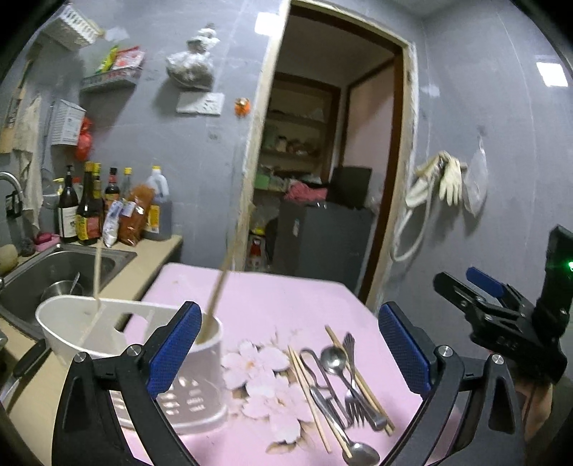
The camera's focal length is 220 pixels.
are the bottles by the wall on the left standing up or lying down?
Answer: they're standing upright.
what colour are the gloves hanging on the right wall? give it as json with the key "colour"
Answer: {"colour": "white"}
camera to pixel [372, 319] distance pls
Use centimeters.
Answer: 42.5cm
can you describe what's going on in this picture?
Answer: it's a kitchen area with a sink and counter on the left, bottles near the wall, and a table with a floral pattern in the middle holding cutlery and chopsticks. a white basket-like container sits on the left, and black and blue gripper parts reach in from the bottom and right. behind it all is a grey wall with a tall doorway leading to another room.
